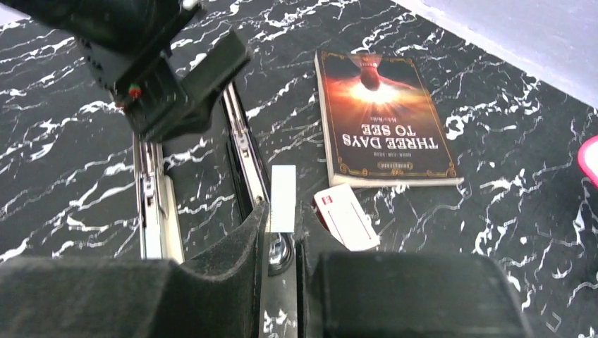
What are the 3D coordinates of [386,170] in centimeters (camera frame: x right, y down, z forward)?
(9.1, -0.2, 32.3)

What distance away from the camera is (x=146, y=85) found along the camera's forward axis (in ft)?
0.688

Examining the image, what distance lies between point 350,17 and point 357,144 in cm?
27.8

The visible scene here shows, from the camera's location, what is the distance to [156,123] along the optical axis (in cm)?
20.8

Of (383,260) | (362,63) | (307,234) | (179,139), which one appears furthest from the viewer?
(362,63)

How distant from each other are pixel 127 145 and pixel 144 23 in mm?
195

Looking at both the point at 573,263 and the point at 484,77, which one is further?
the point at 484,77

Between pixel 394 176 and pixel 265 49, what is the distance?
0.876 feet

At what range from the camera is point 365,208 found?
0.311 m

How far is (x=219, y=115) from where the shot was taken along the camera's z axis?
1.217 ft

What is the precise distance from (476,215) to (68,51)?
563 mm

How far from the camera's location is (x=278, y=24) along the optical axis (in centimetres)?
48.1

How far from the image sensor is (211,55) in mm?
199

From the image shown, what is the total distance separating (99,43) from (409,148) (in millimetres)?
297

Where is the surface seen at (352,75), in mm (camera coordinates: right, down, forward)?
(70, -127, 400)

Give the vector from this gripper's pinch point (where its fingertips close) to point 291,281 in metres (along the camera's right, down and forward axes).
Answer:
(0.001, 0.078, 0.119)

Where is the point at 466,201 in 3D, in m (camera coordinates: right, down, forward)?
(0.176, 0.030, 0.320)

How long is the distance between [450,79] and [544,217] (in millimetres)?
214

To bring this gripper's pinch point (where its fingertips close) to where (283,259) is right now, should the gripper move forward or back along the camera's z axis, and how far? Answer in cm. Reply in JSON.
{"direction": "forward", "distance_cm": 12.9}

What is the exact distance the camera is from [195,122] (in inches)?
10.01

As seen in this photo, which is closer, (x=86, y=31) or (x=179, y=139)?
(x=86, y=31)

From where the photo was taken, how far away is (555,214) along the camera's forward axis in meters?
0.315

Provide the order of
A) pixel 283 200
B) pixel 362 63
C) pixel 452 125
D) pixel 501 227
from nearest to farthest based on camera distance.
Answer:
1. pixel 283 200
2. pixel 501 227
3. pixel 452 125
4. pixel 362 63

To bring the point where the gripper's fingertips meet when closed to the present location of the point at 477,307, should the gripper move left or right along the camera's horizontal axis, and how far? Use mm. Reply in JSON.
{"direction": "right", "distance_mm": 26}

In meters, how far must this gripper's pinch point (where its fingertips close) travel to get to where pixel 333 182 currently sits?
0.169

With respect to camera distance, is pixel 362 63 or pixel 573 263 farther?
pixel 362 63

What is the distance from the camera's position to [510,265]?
0.283 m
